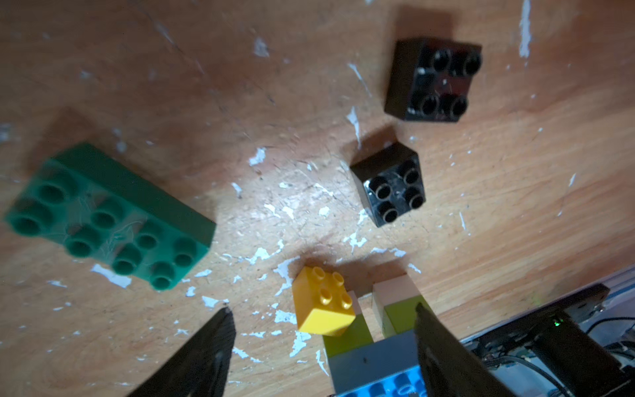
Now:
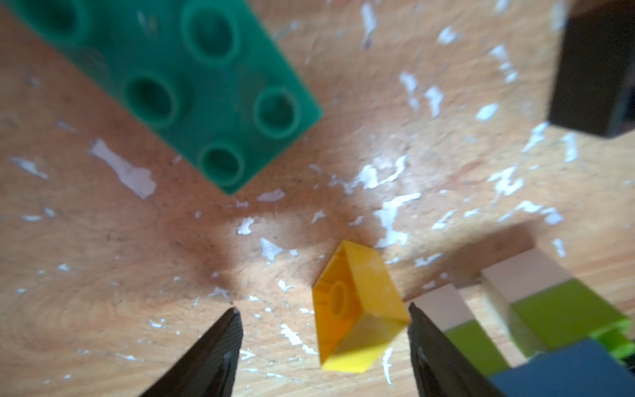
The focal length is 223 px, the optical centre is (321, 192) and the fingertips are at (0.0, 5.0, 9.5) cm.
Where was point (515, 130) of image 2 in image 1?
[346, 215]
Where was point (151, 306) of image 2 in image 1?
[136, 348]
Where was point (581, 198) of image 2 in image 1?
[412, 240]
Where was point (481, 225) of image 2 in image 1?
[350, 264]
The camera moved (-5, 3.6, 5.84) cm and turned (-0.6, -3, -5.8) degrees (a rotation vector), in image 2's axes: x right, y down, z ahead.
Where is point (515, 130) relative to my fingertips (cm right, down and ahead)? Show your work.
Match in image 1: (346, 215)
Lens distortion: small
Corrected for the turn = (346, 215) rotated by (0.6, 3, 5.8) degrees = (355, 216)
Parallax in x = 355 - 515 = -160 px
Pixels from centre = 355 - 321 = 34 px
Depth = (focal length × move right - pixels from centre × move ahead) / parallax = (223 × (-5) - 34 × 5.84) / (-160) = (-1115 - 198.56) / (-160) = -1313.56 / (-160) = 8.2 cm
Right of the camera = (x - centre x) × depth / focal length = (515 - 321) × 8.2 / 223 = 7.1 cm
Down from the camera = (y - centre y) × depth / focal length = (130 - 192) × 8.2 / 223 = -2.3 cm
From the fingertips = (right, down, depth) - fingertips = (7.1, -2.3, 8.2) - (0.0, 5.0, 9.5) = (7.1, -7.3, -1.3) cm
Between the fingers? no
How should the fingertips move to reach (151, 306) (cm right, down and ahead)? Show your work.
Match in image 1: (136, 348)
Lens distortion: small, but non-square pixels can throw off triangulation
Depth by eye ≈ 9.6 cm
Right of the camera ≈ -7.4 cm
Down from the camera ≈ 4.6 cm
From the fingertips = (right, down, depth) - fingertips = (-7.4, 4.6, 9.6) - (0.0, 5.0, 9.5) = (-7.4, -0.4, 0.1) cm
Between the fingers? no
